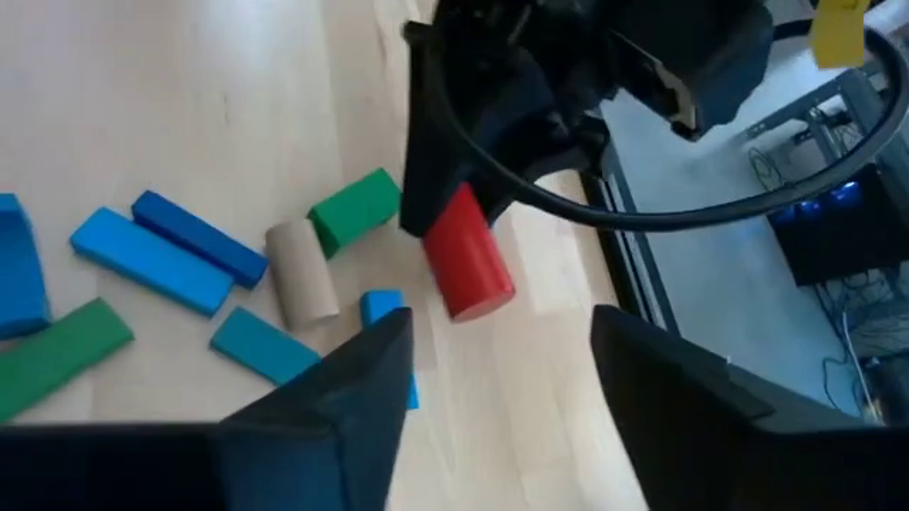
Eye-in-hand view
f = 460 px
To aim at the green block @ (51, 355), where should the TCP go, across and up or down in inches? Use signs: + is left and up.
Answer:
7.6, -2.4
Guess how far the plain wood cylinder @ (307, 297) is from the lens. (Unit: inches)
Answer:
10.4
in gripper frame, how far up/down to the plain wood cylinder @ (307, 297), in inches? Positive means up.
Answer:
-2.3
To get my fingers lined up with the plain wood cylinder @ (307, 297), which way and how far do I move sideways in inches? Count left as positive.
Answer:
3.7
